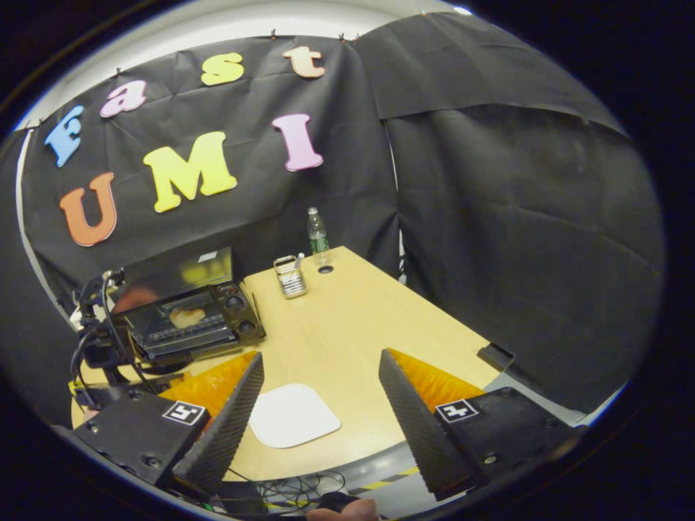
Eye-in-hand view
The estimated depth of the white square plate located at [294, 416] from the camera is 29.4 cm.
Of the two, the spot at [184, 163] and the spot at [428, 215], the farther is the spot at [428, 215].
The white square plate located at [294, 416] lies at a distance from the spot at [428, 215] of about 102.5 cm.
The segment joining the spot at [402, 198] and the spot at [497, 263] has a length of 60.9 cm.
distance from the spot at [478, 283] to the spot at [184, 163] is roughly 134.4 cm
